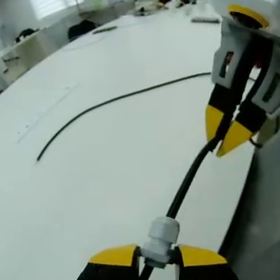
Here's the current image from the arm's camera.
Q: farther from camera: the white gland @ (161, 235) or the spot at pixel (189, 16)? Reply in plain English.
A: Between the white gland @ (161, 235) and the spot at pixel (189, 16), the greater distance from the camera belongs to the spot at pixel (189, 16).
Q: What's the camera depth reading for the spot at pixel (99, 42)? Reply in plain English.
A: In camera coordinates, the spot at pixel (99, 42) has a depth of 97.8 cm.
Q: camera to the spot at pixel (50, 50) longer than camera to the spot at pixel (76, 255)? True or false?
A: true
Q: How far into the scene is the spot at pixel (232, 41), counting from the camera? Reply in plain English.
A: The photo places the spot at pixel (232, 41) at a depth of 14.5 cm.
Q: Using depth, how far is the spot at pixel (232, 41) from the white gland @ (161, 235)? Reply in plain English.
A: The segment joining the spot at pixel (232, 41) and the white gland @ (161, 235) has a length of 16.5 cm.
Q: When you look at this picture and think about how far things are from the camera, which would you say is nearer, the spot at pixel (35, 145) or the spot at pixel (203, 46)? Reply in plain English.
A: Looking at the spot at pixel (35, 145) and the spot at pixel (203, 46), the camera sits closer to the spot at pixel (35, 145).
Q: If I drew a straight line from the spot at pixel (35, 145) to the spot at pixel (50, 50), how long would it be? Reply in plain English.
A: distance from the spot at pixel (35, 145) to the spot at pixel (50, 50) is roughly 281.1 cm
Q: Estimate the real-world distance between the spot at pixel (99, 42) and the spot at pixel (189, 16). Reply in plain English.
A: The estimated distance from the spot at pixel (189, 16) to the spot at pixel (99, 42) is 62.1 cm.
